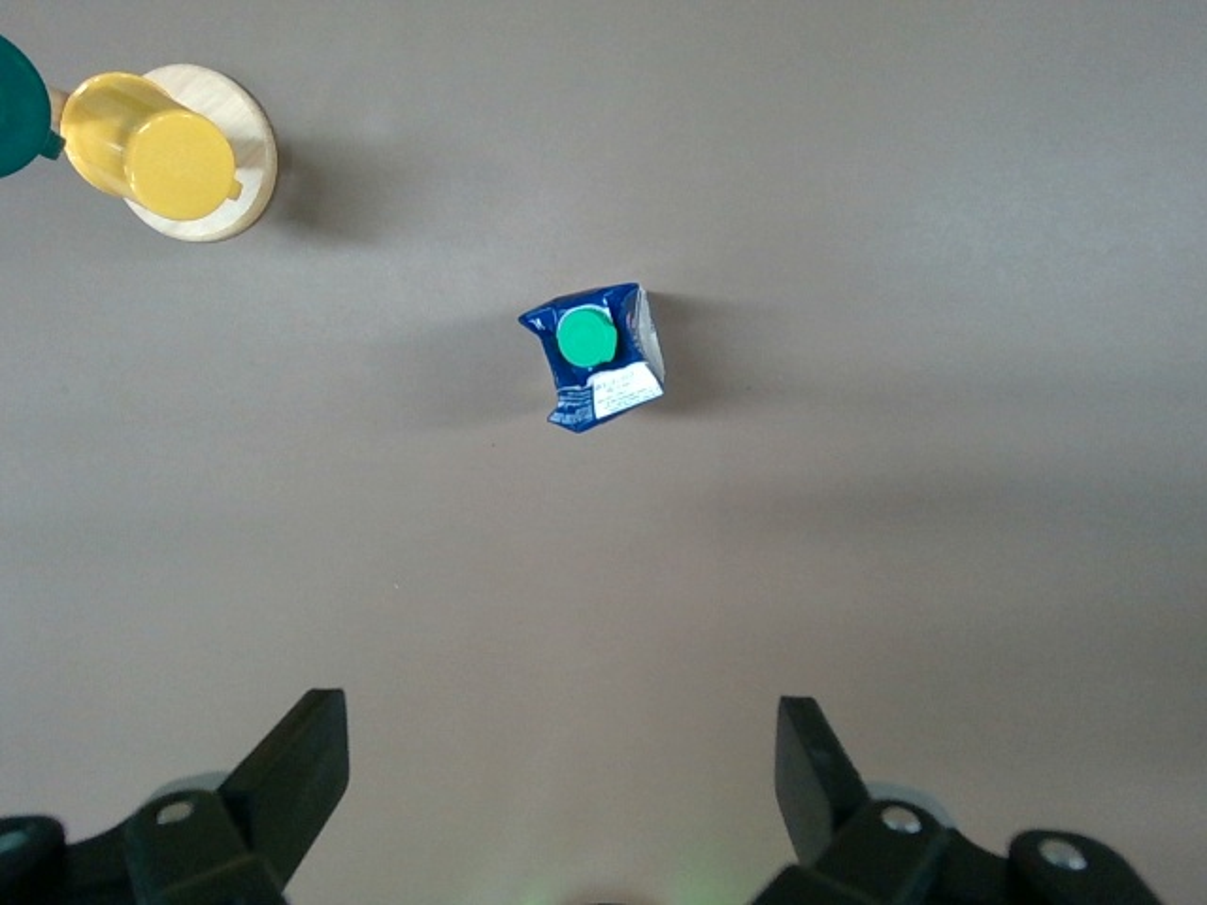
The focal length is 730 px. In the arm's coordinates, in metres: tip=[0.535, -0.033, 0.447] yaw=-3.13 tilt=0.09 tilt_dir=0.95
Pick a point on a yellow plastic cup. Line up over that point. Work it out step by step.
Yellow plastic cup: pixel (140, 146)
Going straight down, the gripper lands at: (625, 449)
Gap right in the picture: about -0.272 m
Gap up in the picture: about 0.204 m
Picture right, in the arm's axes = (cos(yaw), sin(yaw)) = (cos(-3.13), sin(-3.13)) = (-1.000, -0.012)
Picture up, in the arm's axes = (-sin(yaw), cos(yaw)) = (0.012, -1.000)
Move = gap right * picture right + gap up * picture up = -0.272 * (-1.000, -0.012) + 0.204 * (0.012, -1.000) = (0.274, -0.201) m
Goal = tip + move = (0.535, -0.033) + (0.274, -0.201) = (0.809, -0.234) m
Distance to move = sqrt(0.274^2 + (-0.201)^2) = 0.340 m
Lined up before the move (within 0.02 m)? 0.340 >= 0.02, so no
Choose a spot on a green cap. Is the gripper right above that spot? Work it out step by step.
Green cap: pixel (589, 334)
Going straight down, the gripper lands at: (625, 449)
Gap right in the picture: about -0.012 m
Gap up in the picture: about 0.092 m
Picture right, in the arm's axes = (cos(yaw), sin(yaw)) = (cos(-3.13), sin(-3.13)) = (-1.000, -0.012)
Picture up, in the arm's axes = (-sin(yaw), cos(yaw)) = (0.012, -1.000)
Move = gap right * picture right + gap up * picture up = -0.012 * (-1.000, -0.012) + 0.092 * (0.012, -1.000) = (0.013, -0.092) m
Goal = tip + move = (0.535, -0.033) + (0.013, -0.092) = (0.548, -0.125) m
Distance to move = sqrt(0.013^2 + (-0.092)^2) = 0.093 m
Lined up (within 0.02 m)? 0.093 >= 0.02, so no
